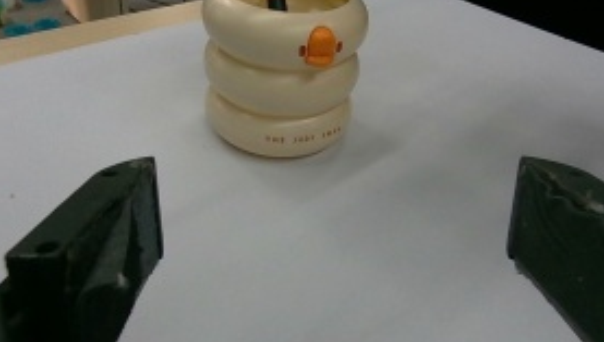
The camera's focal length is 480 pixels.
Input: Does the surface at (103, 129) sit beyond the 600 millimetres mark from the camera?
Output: no
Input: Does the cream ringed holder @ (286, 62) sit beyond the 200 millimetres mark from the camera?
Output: yes
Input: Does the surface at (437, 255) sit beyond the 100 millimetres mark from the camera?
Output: yes
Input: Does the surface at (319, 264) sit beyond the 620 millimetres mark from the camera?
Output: no
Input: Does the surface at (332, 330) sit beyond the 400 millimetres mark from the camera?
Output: no
